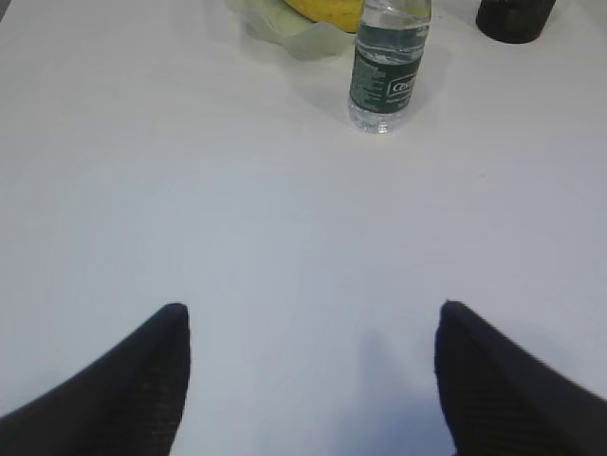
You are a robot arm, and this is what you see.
Do we move right or left to line up with the bottle at [393, 28]? Answer in a sentence. -> Relative to the gripper, the bottle at [393, 28] is on the right.
From the tips of the fingers, how far forward along the approach axis is the bottle at [393, 28]? (Unit: m) Answer in a sentence. -> Depth-wise, along the approach, the bottle at [393, 28] lies in front of the fingers by 0.306 m.
Up or down, going by the wrist camera, to point the end effector at the bottle at [393, 28]? Answer in a sentence. -> To be aimed dead at the bottle at [393, 28], I should move in my camera view up.
